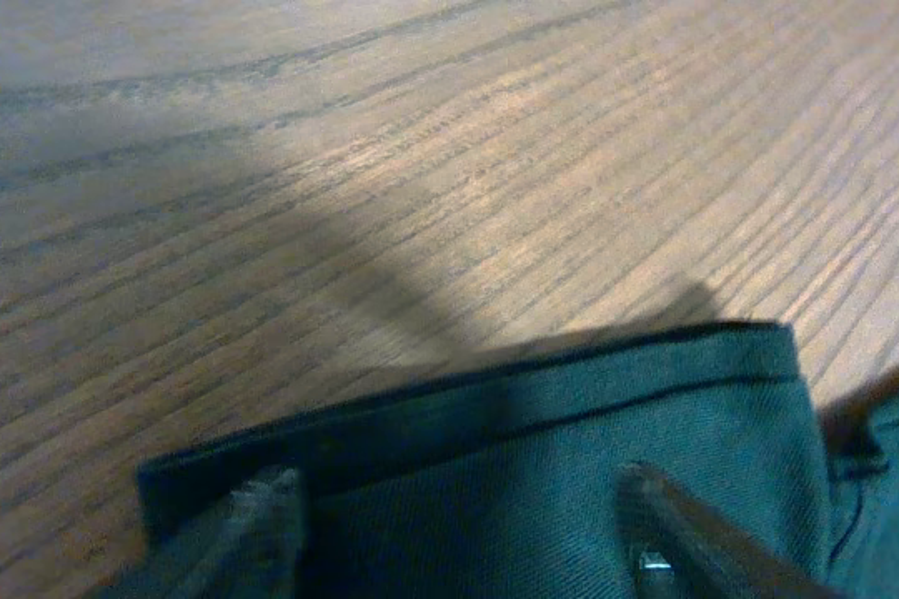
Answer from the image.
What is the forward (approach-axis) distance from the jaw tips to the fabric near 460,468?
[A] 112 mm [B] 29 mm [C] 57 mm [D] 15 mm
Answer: D
